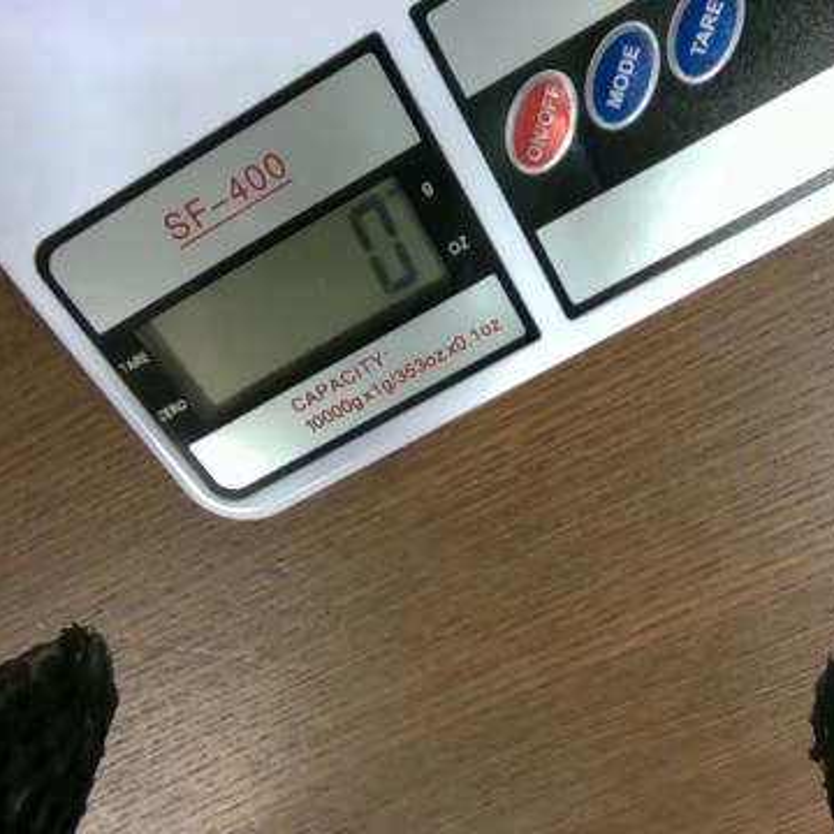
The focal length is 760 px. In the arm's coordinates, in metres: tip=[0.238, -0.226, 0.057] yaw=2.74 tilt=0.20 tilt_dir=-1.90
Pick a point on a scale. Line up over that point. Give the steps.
Scale: at (325, 207)
Where the gripper would land: (479, 497)
Offset right in the image ~ -0.026 m
Offset up in the image ~ 0.059 m
Image right, in the arm's axes = (cos(yaw), sin(yaw)) = (cos(2.74), sin(2.74)) = (-0.920, 0.391)
Image up, in the arm's axes = (-sin(yaw), cos(yaw)) = (-0.391, -0.920)
Move = offset right * image right + offset up * image up = -0.026 * (-0.920, 0.391) + 0.059 * (-0.391, -0.920) = (0.001, -0.064) m
New position = tip + move = (0.238, -0.226) + (0.001, -0.064) = (0.239, -0.290) m
Distance to move = sqrt(0.001**2 + (-0.064)**2) = 0.064 m
Lined up before moving (within 0.02 m)? 0.064 >= 0.02, so no
